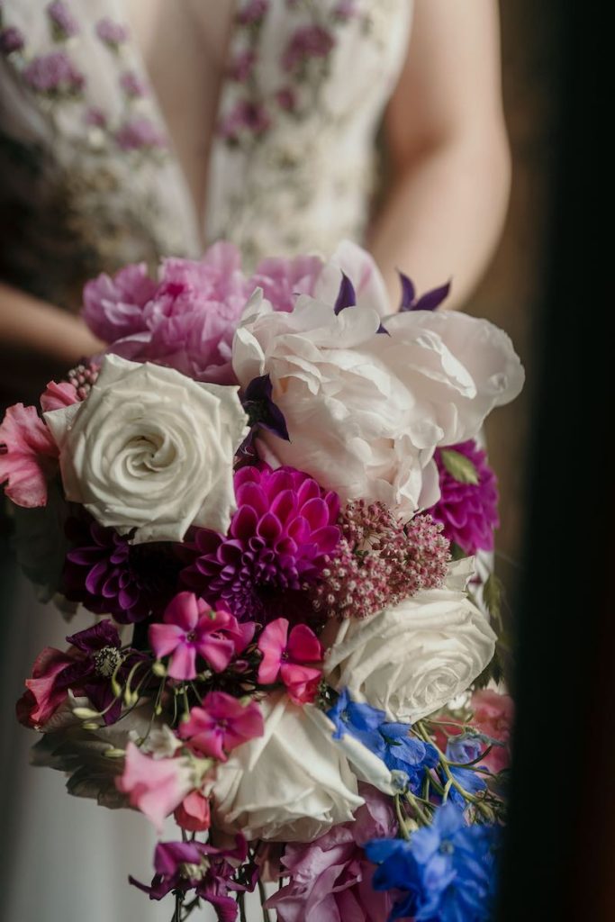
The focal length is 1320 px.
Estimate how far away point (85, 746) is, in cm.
44.9
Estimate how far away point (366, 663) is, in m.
0.436
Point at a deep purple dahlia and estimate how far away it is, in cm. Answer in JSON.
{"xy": [266, 545], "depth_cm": 44.2}
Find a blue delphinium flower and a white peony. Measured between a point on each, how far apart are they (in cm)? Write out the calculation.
Blue delphinium flower: pixel (384, 738), depth ~ 44.6 cm
White peony: pixel (374, 392), depth ~ 45.5 cm
Offset in the image plane ~ 11.7 cm
Depth offset = 45.5 - 44.6 = 0.9 cm
Distance = sqrt(offset in the image plane**2 + depth offset**2) = sqrt(11.7**2 + 0.9**2) = 11.7 cm
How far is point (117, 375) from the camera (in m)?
0.432
